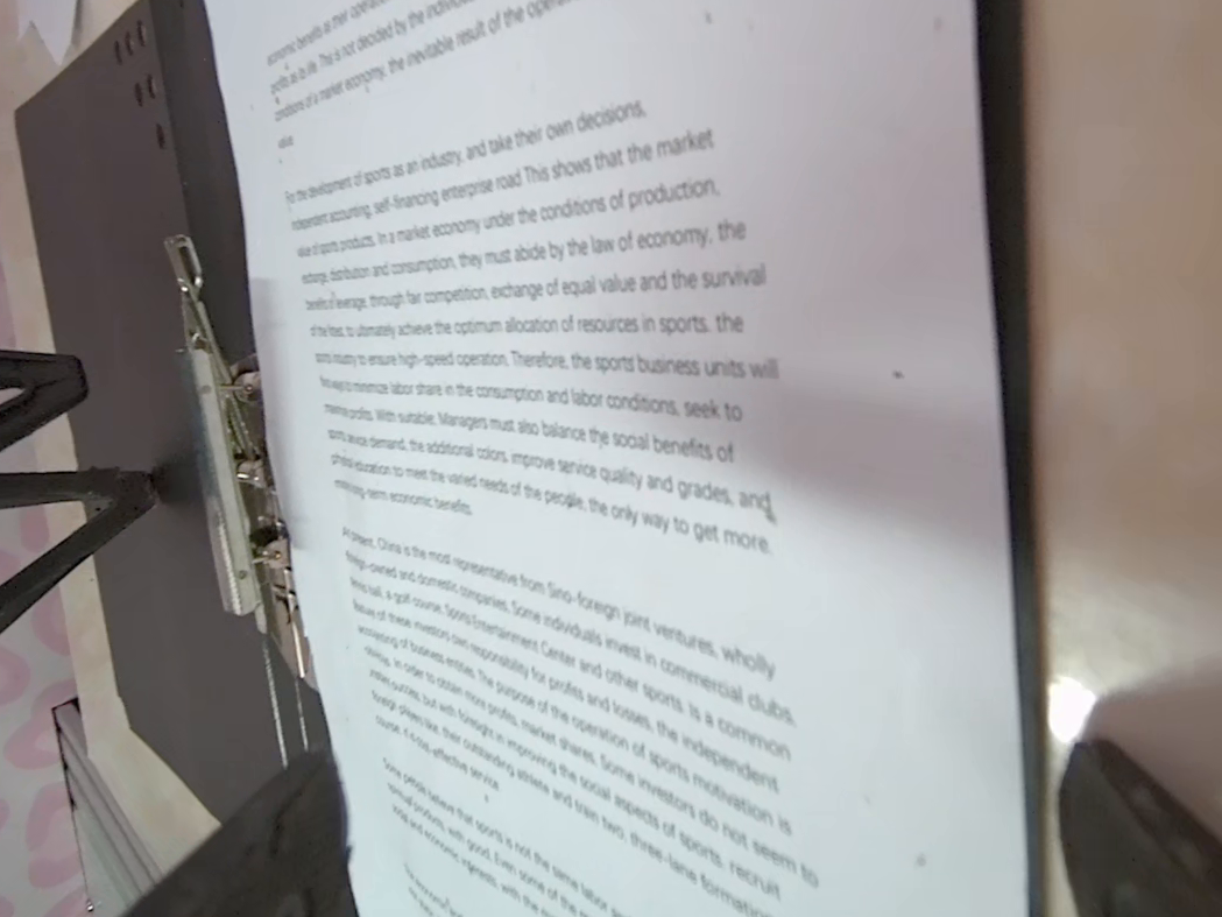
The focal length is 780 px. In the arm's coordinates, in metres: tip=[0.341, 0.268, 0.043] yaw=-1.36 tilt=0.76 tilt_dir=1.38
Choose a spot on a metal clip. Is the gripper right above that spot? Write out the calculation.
Metal clip: at (221, 430)
Spot straight below the gripper: (827, 673)
Offset right in the picture ≈ -0.183 m
Offset up in the picture ≈ 0.004 m
Picture right, in the arm's axes = (cos(yaw), sin(yaw)) = (cos(-1.36), sin(-1.36)) = (0.209, -0.978)
Picture up, in the arm's axes = (-sin(yaw), cos(yaw)) = (0.978, 0.209)
Move = offset right · picture right + offset up · picture up = -0.183 · (0.209, -0.978) + 0.004 · (0.978, 0.209) = (-0.034, 0.180) m
Target = tip + move = (0.341, 0.268) + (-0.034, 0.180) = (0.307, 0.448) m
Length of the move = √((-0.034)² + 0.180²) = 0.183 m
Lined up (within 0.02 m)? 0.183 ≥ 0.02, so no
